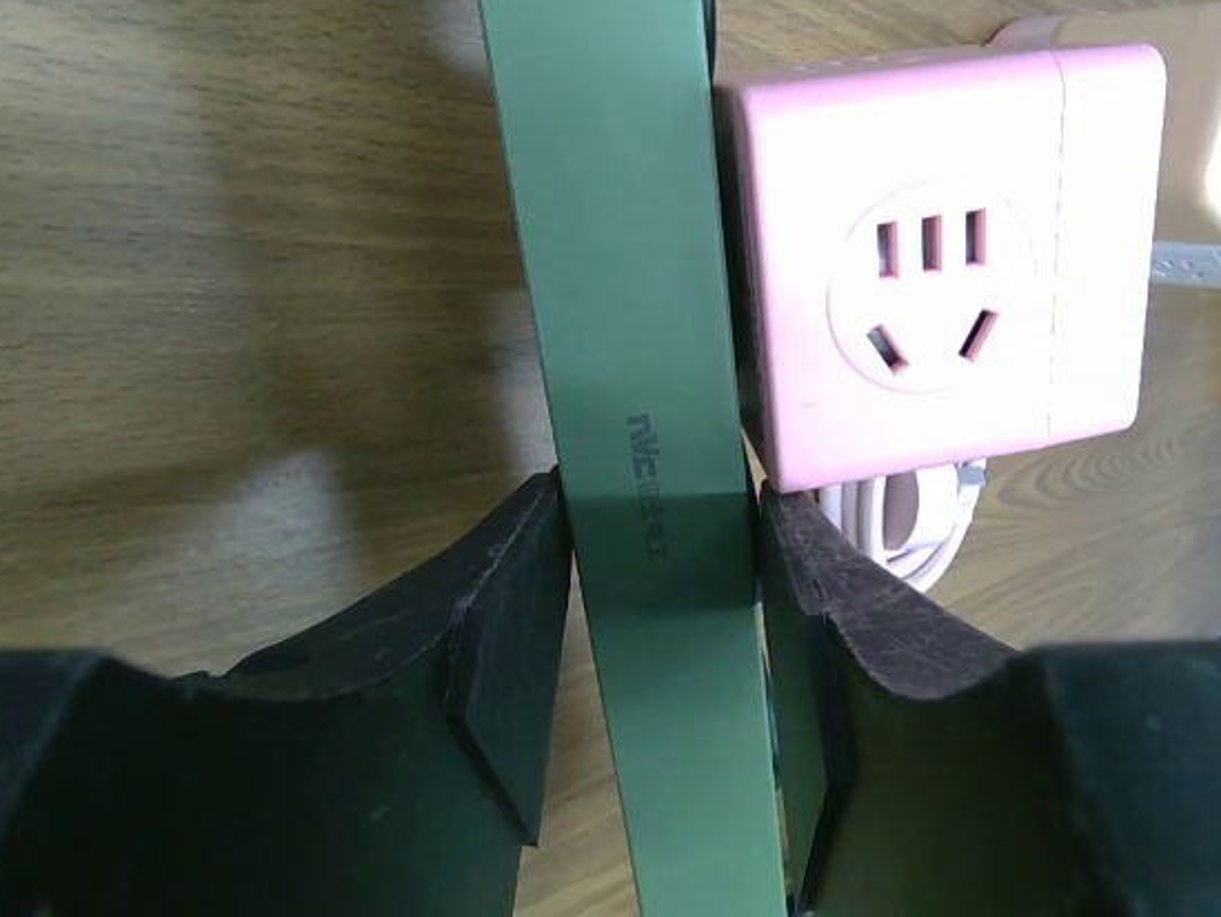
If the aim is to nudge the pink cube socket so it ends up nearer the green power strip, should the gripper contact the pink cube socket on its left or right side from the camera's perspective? Right
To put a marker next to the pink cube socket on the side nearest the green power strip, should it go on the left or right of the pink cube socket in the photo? Left
